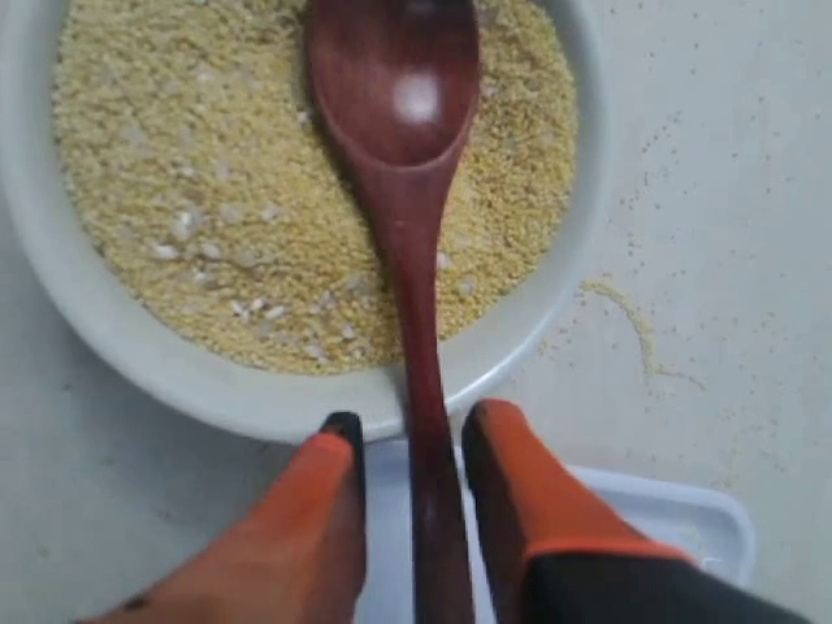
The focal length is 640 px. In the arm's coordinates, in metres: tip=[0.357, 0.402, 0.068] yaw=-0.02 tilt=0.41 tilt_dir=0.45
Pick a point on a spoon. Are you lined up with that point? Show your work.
Spoon: at (394, 64)
Spot straight below the gripper: (398, 438)
Gap right in the image: about 0.004 m
Gap up in the image: about 0.077 m
Image right, in the arm's axes = (cos(yaw), sin(yaw)) = (cos(-0.02), sin(-0.02)) = (1.000, -0.020)
Image up, in the arm's axes = (-sin(yaw), cos(yaw)) = (0.020, 1.000)
Move = gap right * image right + gap up * image up = 0.004 * (1.000, -0.020) + 0.077 * (0.020, 1.000) = (0.006, 0.077) m
New position = tip + move = (0.357, 0.402) + (0.006, 0.077) = (0.363, 0.479) m
Distance to move = sqrt(0.006^2 + 0.077^2) = 0.077 m
Lined up (within 0.02 m)? 0.077 >= 0.02, so no
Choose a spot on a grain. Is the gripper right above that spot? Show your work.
Grain: at (212, 200)
Spot straight below the gripper: (398, 438)
Gap right in the image: about -0.034 m
Gap up in the image: about 0.047 m
Image right, in the arm's axes = (cos(yaw), sin(yaw)) = (cos(-0.02), sin(-0.02)) = (1.000, -0.020)
Image up, in the arm's axes = (-sin(yaw), cos(yaw)) = (0.020, 1.000)
Move = gap right * image right + gap up * image up = -0.034 * (1.000, -0.020) + 0.047 * (0.020, 1.000) = (-0.033, 0.048) m
New position = tip + move = (0.357, 0.402) + (-0.033, 0.048) = (0.324, 0.450) m
Distance to move = sqrt((-0.033)^2 + 0.048^2) = 0.058 m
Lined up (within 0.02 m)? 0.058 >= 0.02, so no
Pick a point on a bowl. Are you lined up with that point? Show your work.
Bowl: at (258, 403)
Spot straight below the gripper: (398, 438)
Gap right in the image: about -0.026 m
Gap up in the image: about 0.005 m
Image right, in the arm's axes = (cos(yaw), sin(yaw)) = (cos(-0.02), sin(-0.02)) = (1.000, -0.020)
Image up, in the arm's axes = (-sin(yaw), cos(yaw)) = (0.020, 1.000)
Move = gap right * image right + gap up * image up = -0.026 * (1.000, -0.020) + 0.005 * (0.020, 1.000) = (-0.026, 0.006) m
New position = tip + move = (0.357, 0.402) + (-0.026, 0.006) = (0.331, 0.408) m
Distance to move = sqrt((-0.026)^2 + 0.006^2) = 0.027 m
Lined up (within 0.02 m)? 0.027 >= 0.02, so no
